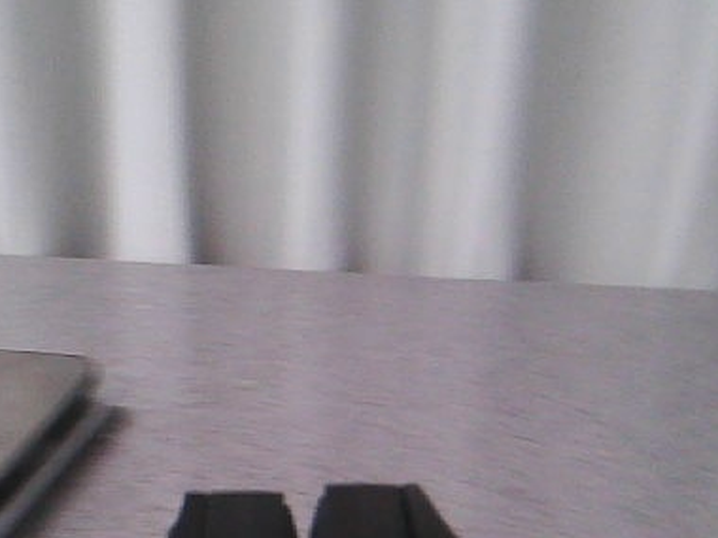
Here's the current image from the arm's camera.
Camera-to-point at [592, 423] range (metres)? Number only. 0.506
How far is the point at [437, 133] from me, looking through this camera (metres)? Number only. 0.710
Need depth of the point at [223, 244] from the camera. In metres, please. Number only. 0.766
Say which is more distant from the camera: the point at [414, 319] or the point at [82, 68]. point at [82, 68]
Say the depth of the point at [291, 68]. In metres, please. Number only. 0.702
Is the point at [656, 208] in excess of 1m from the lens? No
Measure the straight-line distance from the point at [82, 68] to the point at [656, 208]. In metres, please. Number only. 0.458
